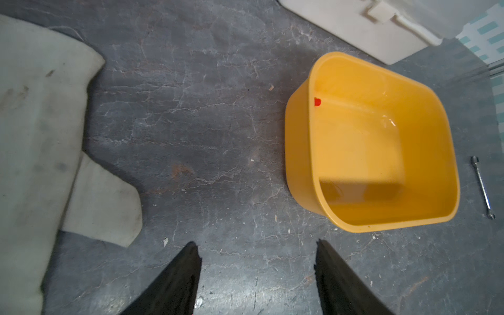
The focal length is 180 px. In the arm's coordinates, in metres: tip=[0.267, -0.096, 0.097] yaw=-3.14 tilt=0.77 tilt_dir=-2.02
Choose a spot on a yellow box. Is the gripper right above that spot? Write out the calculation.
Yellow box: pixel (371, 171)
Going straight down, the gripper lands at: (220, 225)
Error right in the image ≈ 0.224 m
Error up in the image ≈ 0.059 m
Image right, in the arm's axes = (cos(yaw), sin(yaw)) = (cos(-3.14), sin(-3.14)) = (-1.000, -0.002)
Image up, in the arm's axes = (-sin(yaw), cos(yaw)) = (0.002, -1.000)
Move = error right × image right + error up × image up = 0.224 × (-1.000, -0.002) + 0.059 × (0.002, -1.000) = (-0.224, -0.059) m
Goal = tip + move = (0.267, -0.096) + (-0.224, -0.059) = (0.043, -0.155) m
Distance to move = √((-0.224)² + (-0.059)²) = 0.232 m
Lined up (within 0.02 m)? 0.232 ≥ 0.02, so no
